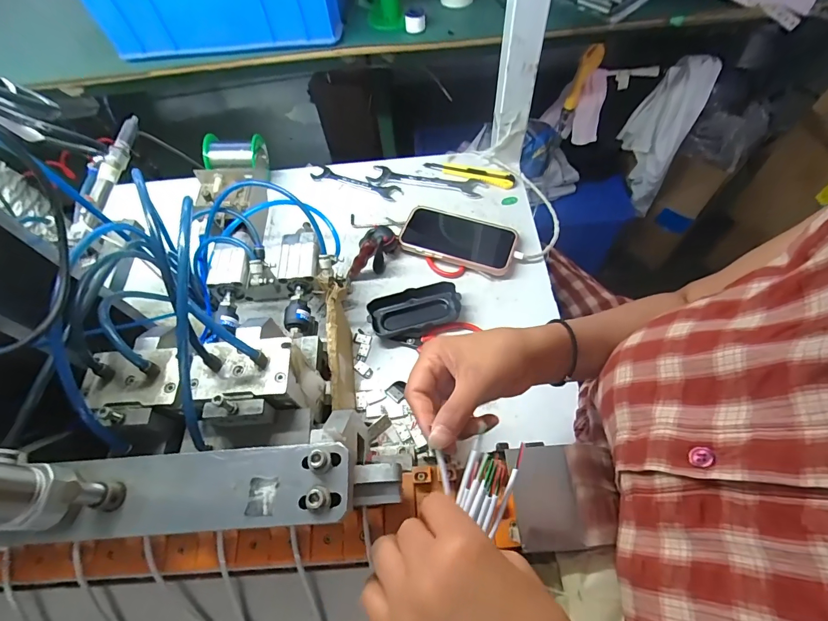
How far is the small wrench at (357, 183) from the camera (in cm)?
62.6
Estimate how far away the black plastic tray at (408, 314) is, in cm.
48.9
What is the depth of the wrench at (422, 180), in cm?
61.1
